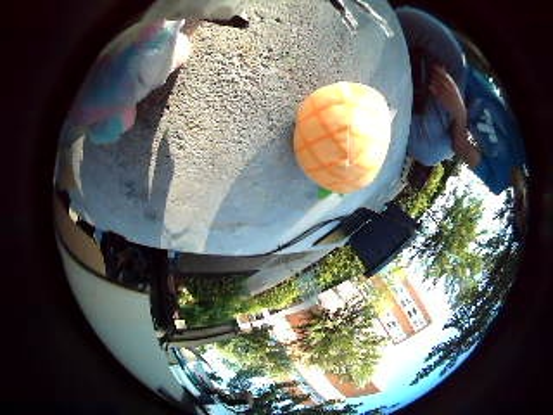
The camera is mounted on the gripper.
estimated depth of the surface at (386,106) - 7.5 centimeters
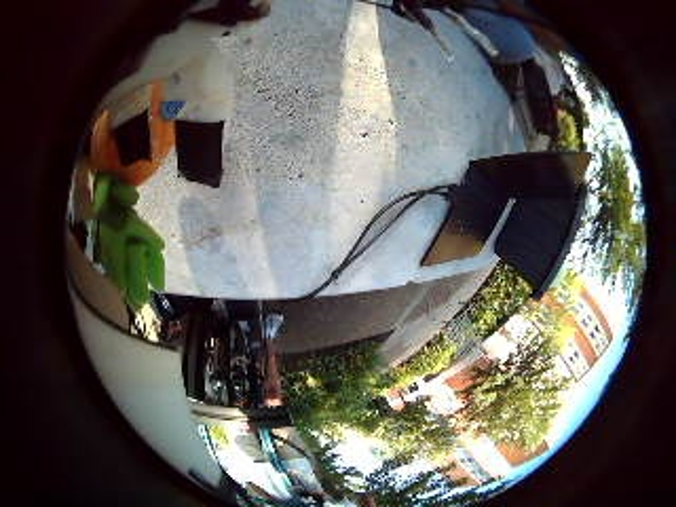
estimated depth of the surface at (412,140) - 18.6 centimeters
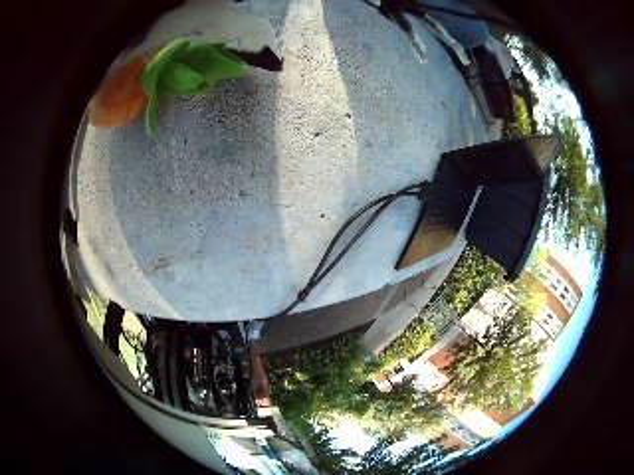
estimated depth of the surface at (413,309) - 287.2 centimeters
